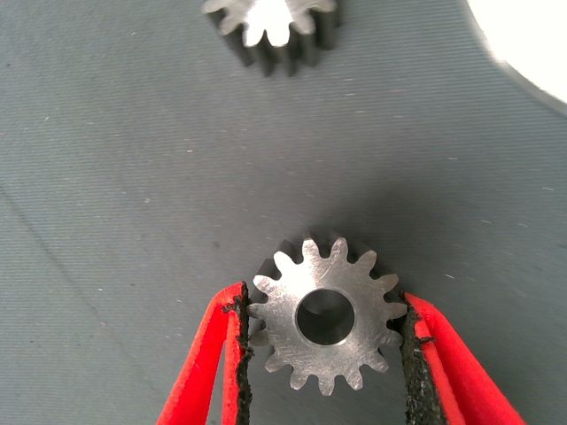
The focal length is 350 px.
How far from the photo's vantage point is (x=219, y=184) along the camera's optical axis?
4.94 inches

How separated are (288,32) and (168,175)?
65 millimetres

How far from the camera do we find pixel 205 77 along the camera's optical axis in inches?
4.88

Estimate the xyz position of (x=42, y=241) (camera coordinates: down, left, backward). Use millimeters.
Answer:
(10, 97, -134)

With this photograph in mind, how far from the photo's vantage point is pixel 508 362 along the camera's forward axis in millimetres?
118

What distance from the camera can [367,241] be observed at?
0.121 meters

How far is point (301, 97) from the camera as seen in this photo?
4.75 inches

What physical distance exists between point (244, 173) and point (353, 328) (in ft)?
0.216

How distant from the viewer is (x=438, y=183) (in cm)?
11.7

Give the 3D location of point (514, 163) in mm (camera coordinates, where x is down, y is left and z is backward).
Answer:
(-18, -75, -114)

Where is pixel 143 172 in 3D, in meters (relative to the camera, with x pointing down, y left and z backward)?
(-0.016, 0.055, -0.128)

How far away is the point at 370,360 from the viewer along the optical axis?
0.088m

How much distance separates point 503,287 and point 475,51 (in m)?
0.080

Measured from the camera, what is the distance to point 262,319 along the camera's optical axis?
0.089 m

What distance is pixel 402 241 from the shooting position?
0.119 meters

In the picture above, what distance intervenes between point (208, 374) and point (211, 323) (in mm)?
11

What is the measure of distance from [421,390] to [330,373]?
0.024 meters

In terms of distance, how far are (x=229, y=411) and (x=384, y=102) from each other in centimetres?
10.3
